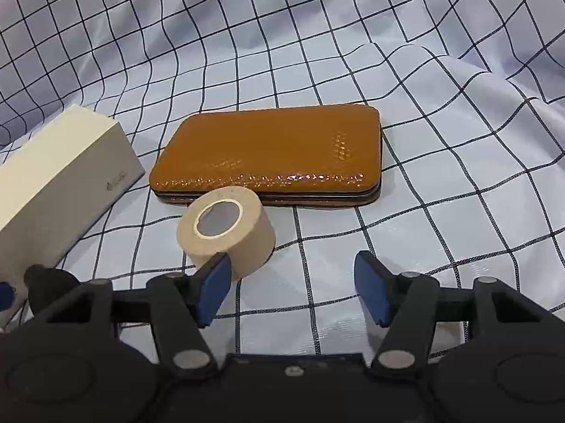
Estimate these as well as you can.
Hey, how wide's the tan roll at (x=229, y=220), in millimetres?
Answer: Roughly 45 millimetres.
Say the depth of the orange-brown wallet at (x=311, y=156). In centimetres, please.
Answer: Roughly 21.0 centimetres.
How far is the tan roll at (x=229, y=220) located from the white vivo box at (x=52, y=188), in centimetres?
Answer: Roughly 12.9 centimetres.
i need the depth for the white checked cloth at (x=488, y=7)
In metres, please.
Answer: Roughly 0.232 metres.
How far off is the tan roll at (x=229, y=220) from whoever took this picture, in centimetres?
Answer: Roughly 18.6 centimetres.
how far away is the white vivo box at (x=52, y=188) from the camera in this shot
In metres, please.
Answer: Roughly 0.194 metres.
